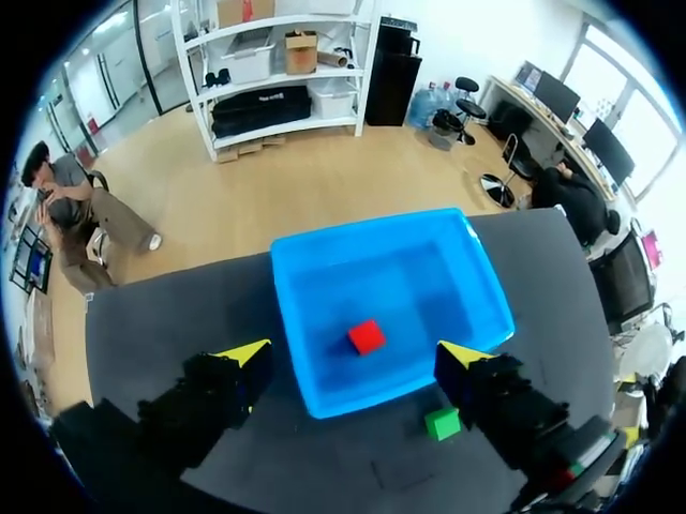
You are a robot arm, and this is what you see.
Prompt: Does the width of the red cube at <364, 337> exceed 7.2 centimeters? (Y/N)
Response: N

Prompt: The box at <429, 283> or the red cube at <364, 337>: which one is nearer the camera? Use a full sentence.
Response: In the depth comparison of the box at <429, 283> and the red cube at <364, 337>, the closer one is the red cube.

